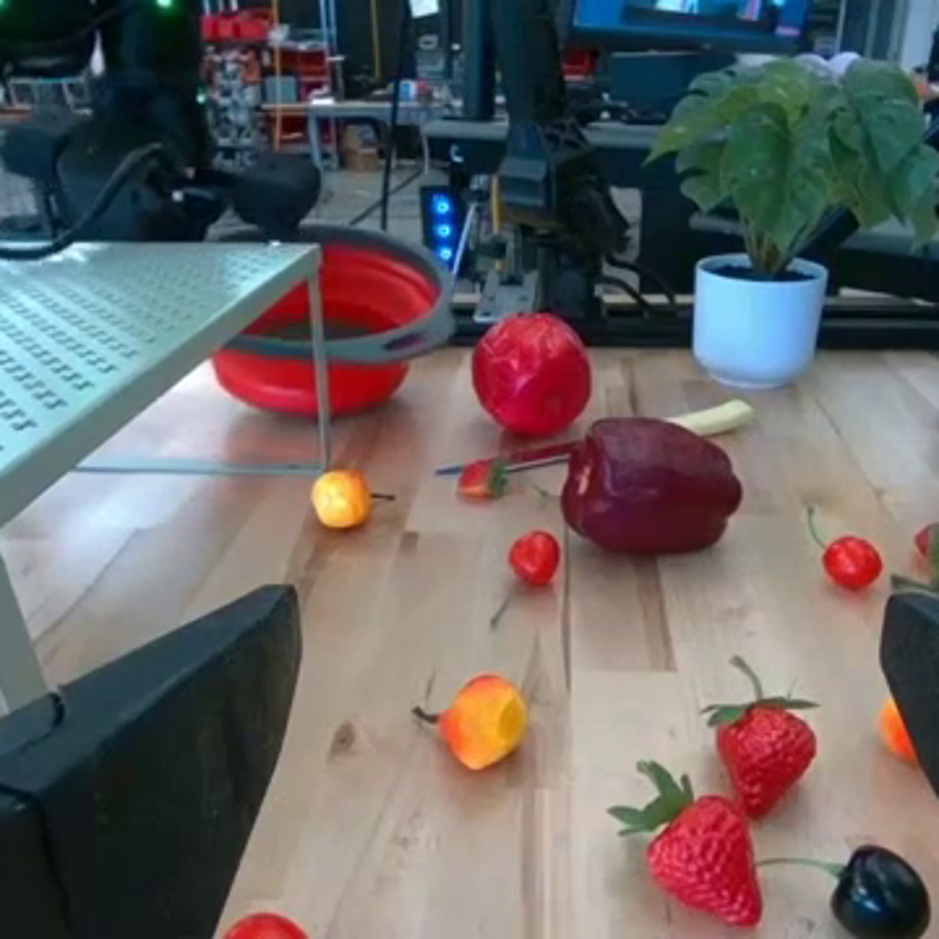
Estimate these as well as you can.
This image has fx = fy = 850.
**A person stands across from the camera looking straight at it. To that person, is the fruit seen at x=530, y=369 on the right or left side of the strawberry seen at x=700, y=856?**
right

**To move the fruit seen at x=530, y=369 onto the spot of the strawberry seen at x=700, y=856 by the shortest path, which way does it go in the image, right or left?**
right

